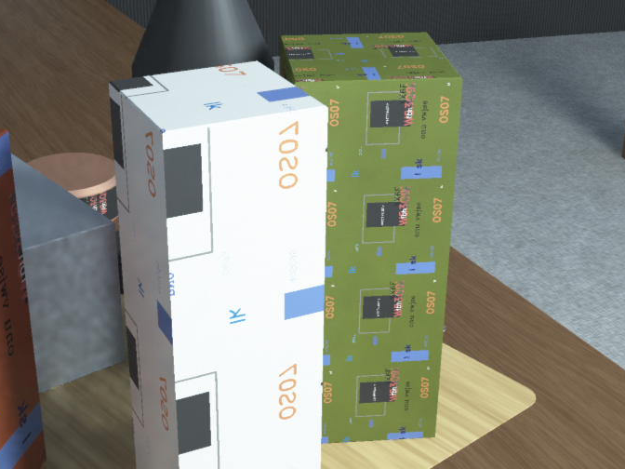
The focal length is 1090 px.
(1) Could you work out the distance between point (x=303, y=220) and point (x=458, y=236), in m?
Solution: 1.878
(2) From where this photo was taken, how far away is point (x=448, y=442), in m?
Solution: 0.590
(3) Would the box at (x=382, y=224) be more than 1.2 metres from the camera in this shot? Return a boolean.
Solution: false
(4) How far is point (x=458, y=236) from me, looking through this camera, in m?
Solution: 2.303
(5) Checking: how far is point (x=77, y=309) from my camera right now, in m?
Solution: 0.620
(6) How far is point (x=285, y=120) from where the picture was taken, in m?
Solution: 0.428
(7) Work out how far point (x=164, y=180) is from the camera's viewpoint. (Unit: m)
Solution: 0.415
